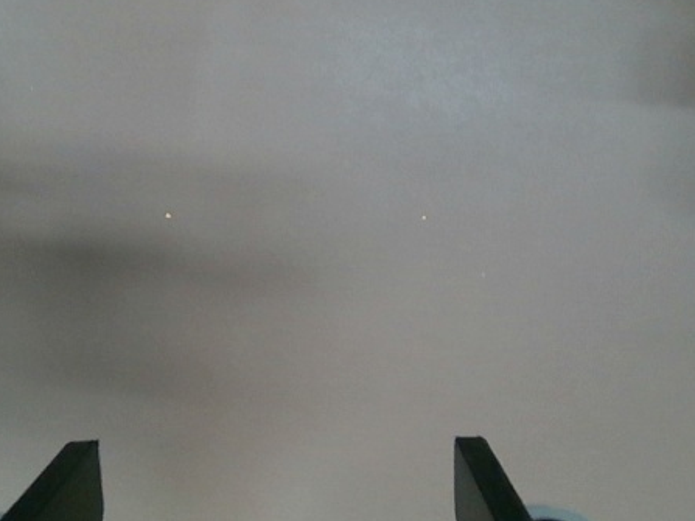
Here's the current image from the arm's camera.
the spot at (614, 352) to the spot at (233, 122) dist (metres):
0.44
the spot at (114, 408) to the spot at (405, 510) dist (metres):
0.33
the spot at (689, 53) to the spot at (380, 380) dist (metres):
0.42
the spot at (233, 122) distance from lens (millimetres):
553
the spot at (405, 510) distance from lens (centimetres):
66
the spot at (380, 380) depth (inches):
24
